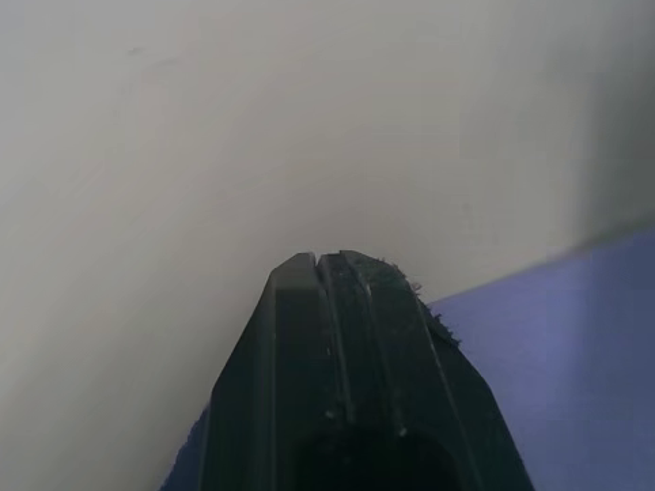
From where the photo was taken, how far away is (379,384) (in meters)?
0.06

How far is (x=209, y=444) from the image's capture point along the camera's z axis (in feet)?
0.21

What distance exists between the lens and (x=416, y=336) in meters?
0.07

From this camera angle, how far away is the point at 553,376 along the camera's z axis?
0.309ft

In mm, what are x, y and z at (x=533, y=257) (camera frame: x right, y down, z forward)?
(40, 2, 107)

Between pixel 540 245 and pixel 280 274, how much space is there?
58mm

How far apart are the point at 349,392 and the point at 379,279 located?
0.02 metres

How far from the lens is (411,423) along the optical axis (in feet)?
0.19

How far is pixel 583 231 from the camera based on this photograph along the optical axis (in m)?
0.11

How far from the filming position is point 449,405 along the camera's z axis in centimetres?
6.1

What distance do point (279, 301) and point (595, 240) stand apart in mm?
71

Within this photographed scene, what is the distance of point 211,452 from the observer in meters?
0.06

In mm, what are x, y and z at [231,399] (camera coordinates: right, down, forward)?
(-12, 19, 66)

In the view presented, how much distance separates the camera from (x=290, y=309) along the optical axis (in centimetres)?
6.9

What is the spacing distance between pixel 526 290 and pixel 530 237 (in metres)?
0.01

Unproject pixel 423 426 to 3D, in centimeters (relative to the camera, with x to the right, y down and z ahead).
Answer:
(1.0, 1.9, 5.8)
